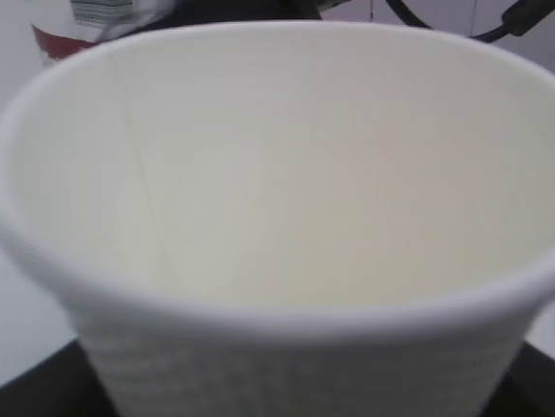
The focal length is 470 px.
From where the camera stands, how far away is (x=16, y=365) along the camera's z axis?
12.08 inches

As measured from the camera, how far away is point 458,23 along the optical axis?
2069 mm

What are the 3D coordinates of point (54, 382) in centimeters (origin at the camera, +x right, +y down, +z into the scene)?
(-3.3, 2.6, 7.3)

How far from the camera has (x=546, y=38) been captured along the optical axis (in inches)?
83.29

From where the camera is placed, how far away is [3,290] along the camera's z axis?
0.366 m

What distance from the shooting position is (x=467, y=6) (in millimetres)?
2039

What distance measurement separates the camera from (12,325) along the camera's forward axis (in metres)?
0.336

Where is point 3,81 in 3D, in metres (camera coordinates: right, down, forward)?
(-0.346, -0.161, 0.606)

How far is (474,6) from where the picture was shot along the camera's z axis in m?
2.049

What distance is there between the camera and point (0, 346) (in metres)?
0.321

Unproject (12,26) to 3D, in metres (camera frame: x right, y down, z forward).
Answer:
(-0.331, -0.227, 0.594)

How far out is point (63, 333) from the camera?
12.94 inches
